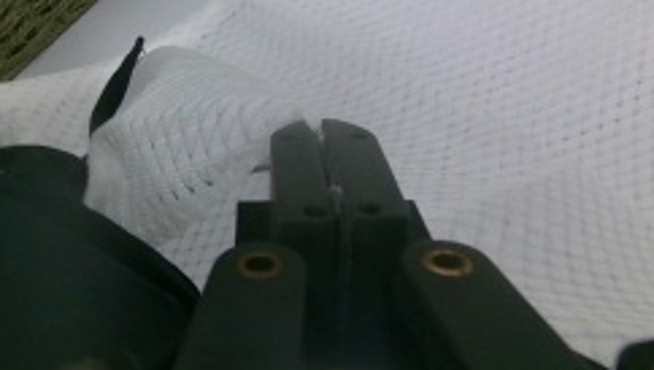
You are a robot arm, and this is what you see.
[request] Does the gap between the lens and the surface at column 352, row 109 exceed 65 centimetres?
[reply] No.
[request] Can you estimate how far the surface at column 558, row 230 is from the surface at column 352, row 109? I need it in cm.
[reply] Roughly 10.0 centimetres.
[request] Estimate depth: the surface at column 625, row 268. I need it in cm.
[reply] Roughly 23.4 centimetres.
[request] How much farther off is the surface at column 33, row 28 than the surface at column 587, row 36? I need it in cm.
[reply] Roughly 4.6 centimetres.
[request] How far does the camera sit from the surface at column 558, row 230? I need it in cm.
[reply] Roughly 24.2 centimetres.
